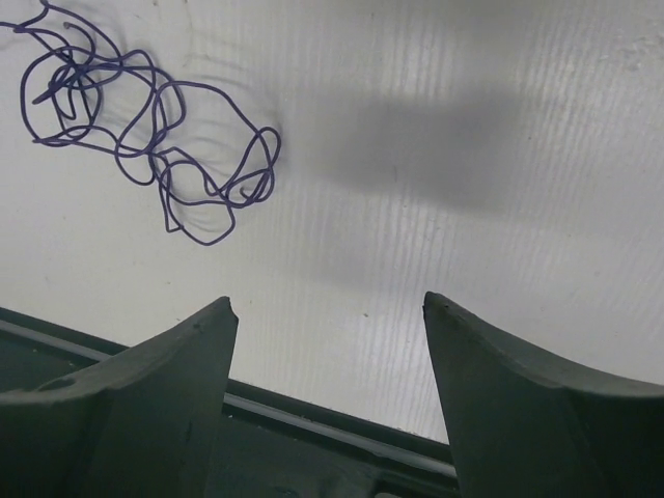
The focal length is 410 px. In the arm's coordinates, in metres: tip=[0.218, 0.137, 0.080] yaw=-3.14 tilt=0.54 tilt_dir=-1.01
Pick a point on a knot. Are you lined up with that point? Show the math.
Knot: pixel (153, 146)
Going straight down, the gripper lands at: (372, 235)
Offset right in the picture ≈ -0.126 m
Offset up in the picture ≈ 0.039 m
Picture right, in the arm's axes = (cos(yaw), sin(yaw)) = (cos(-3.14), sin(-3.14)) = (-1.000, -0.002)
Picture up, in the arm's axes = (-sin(yaw), cos(yaw)) = (0.002, -1.000)
Move = offset right × picture right + offset up × picture up = -0.126 × (-1.000, -0.002) + 0.039 × (0.002, -1.000) = (0.126, -0.039) m
Goal = tip + move = (0.218, 0.137) + (0.126, -0.039) = (0.344, 0.098) m
Length of the move = √(0.126² + (-0.039)²) = 0.132 m
Lined up (within 0.02 m)? 0.132 ≥ 0.02, so no
